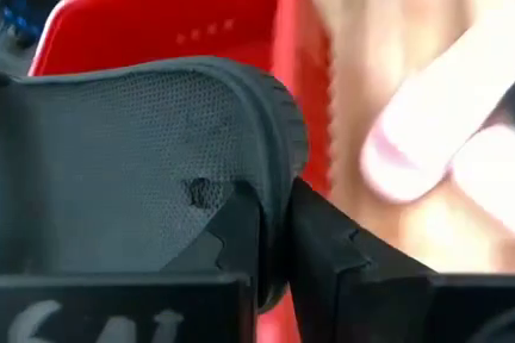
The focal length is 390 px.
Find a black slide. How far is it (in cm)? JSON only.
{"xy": [118, 170], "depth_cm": 12.5}
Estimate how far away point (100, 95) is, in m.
0.125
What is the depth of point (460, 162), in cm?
39.9
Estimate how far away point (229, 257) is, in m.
0.064
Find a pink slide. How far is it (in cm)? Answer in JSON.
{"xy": [444, 103], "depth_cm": 40.2}
